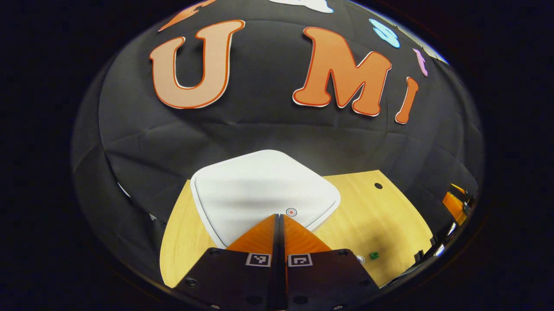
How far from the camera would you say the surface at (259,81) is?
30.5cm

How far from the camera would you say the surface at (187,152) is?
42.4cm

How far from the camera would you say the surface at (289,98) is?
34.7cm

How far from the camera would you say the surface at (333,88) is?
34.3cm

